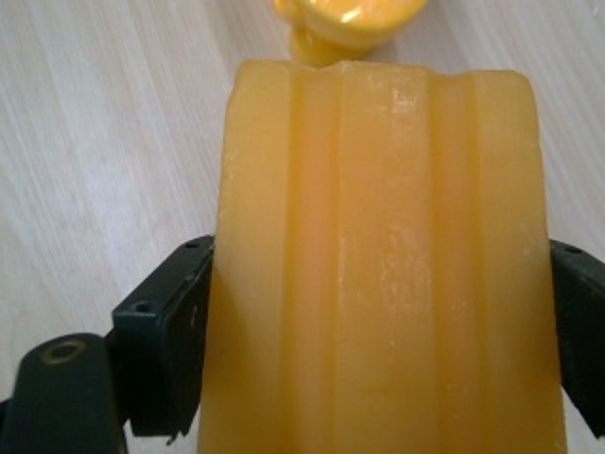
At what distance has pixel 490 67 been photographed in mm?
196

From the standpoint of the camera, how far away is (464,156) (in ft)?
0.272

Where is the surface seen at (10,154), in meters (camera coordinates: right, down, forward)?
(-0.125, -0.031, 0.186)

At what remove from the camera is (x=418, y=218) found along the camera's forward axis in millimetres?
80

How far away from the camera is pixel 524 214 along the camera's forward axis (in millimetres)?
80

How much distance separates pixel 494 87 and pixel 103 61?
0.178m

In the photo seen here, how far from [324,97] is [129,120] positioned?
0.132 m

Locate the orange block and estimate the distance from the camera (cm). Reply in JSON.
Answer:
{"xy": [379, 275], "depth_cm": 7.8}

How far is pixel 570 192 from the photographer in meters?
0.184

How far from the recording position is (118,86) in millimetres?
193

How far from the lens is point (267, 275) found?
0.265ft

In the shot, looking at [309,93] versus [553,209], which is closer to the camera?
[309,93]

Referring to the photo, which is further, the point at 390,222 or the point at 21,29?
the point at 21,29

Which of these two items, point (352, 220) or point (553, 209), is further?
point (553, 209)

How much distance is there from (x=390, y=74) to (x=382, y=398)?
0.065m

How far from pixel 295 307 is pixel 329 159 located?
3.0 cm

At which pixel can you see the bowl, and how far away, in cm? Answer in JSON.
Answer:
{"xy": [350, 23], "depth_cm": 14.2}

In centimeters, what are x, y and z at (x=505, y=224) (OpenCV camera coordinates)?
(4.1, -0.1, 7.9)

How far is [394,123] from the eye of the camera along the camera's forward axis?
8.4 cm
